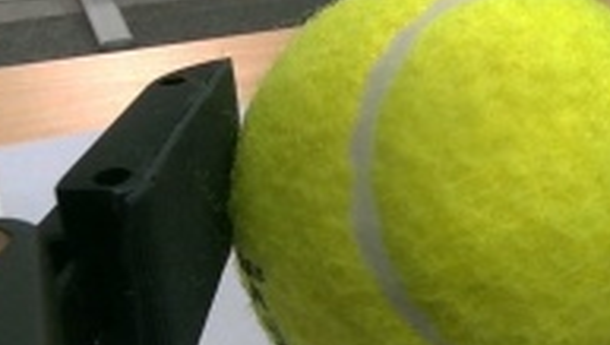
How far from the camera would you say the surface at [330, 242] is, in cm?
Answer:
8.5 centimetres
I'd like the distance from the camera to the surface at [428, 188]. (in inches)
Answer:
3.1 inches
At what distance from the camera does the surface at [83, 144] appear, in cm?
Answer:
38.7 centimetres
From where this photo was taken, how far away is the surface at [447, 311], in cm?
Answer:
7.8 centimetres
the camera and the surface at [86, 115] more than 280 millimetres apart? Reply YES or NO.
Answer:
YES
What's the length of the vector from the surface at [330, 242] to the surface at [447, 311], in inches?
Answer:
0.7 inches
